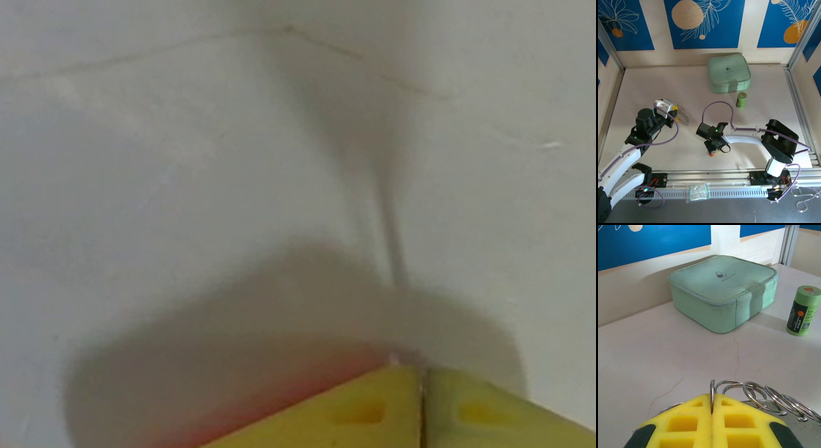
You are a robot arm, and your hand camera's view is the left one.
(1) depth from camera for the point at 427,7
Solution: around 3.4in
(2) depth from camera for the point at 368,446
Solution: around 3.0in
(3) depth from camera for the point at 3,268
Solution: around 4.2in
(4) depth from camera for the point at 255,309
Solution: around 4.1in
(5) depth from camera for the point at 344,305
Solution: around 4.1in
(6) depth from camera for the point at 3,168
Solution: around 4.0in
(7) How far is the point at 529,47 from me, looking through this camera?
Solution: around 3.4in
